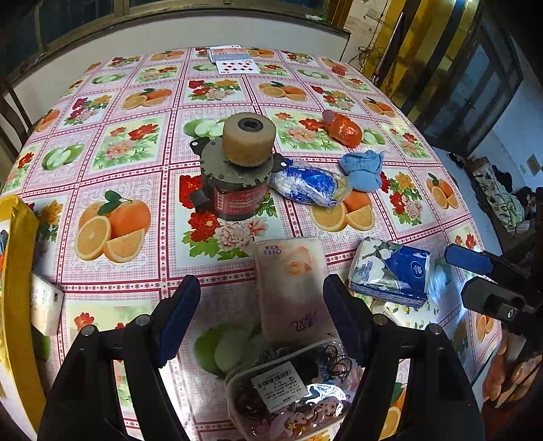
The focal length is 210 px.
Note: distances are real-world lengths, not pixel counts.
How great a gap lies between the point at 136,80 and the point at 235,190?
1.282ft

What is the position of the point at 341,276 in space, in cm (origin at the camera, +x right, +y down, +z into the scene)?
(7.5, 5.0, 18.0)

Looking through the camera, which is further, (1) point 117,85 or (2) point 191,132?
(1) point 117,85

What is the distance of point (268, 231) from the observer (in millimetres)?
190

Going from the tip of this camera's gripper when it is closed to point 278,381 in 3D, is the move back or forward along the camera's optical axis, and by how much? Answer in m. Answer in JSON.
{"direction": "back", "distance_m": 0.022}

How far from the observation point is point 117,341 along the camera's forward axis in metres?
0.061

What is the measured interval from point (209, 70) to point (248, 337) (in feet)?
1.513

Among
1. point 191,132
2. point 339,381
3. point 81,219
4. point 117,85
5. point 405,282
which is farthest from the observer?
point 117,85

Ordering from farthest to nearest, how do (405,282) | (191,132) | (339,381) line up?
(191,132) → (405,282) → (339,381)

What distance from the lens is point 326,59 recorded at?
1.607ft

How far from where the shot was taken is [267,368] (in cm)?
11.4

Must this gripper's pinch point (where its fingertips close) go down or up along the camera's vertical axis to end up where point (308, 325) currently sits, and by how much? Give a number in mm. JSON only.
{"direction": "down", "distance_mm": 38}

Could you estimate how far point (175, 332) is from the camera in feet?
0.251

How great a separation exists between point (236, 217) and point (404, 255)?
156 millimetres

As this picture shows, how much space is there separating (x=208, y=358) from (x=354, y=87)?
0.607m

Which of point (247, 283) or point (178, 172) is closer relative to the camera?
point (247, 283)

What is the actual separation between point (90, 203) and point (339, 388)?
282mm

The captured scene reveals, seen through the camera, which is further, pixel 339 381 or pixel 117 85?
pixel 117 85

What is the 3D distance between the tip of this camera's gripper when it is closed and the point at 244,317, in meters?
0.046

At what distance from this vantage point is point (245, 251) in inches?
6.99

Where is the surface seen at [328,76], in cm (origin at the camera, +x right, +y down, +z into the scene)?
(17.1, -37.5, 42.2)

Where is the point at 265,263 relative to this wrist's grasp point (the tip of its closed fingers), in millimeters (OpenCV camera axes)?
(3, -5, 21)

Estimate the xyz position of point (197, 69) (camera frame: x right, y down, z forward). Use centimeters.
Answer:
(-13.5, -32.6, 34.3)

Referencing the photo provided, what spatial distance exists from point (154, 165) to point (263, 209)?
5.13 inches

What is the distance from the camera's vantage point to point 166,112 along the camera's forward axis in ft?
0.827

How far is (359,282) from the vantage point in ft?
0.500

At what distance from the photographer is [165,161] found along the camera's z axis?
0.685ft
